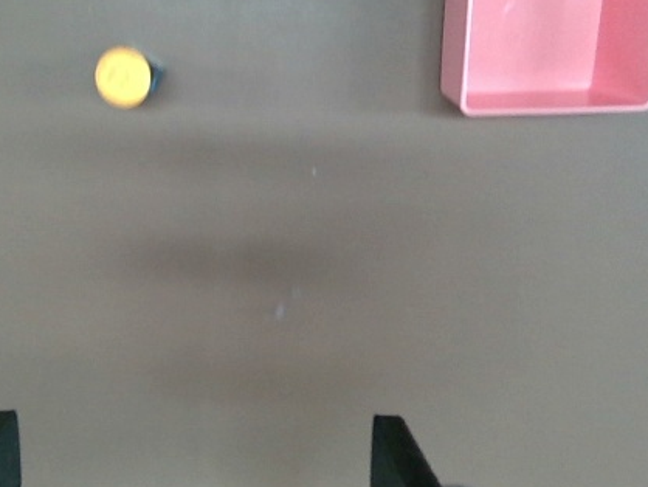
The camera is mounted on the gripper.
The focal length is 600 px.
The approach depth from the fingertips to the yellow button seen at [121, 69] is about 27.2 cm.
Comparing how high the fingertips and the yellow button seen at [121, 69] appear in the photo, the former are lower.
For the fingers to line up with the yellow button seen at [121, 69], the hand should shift 7.0 cm left.
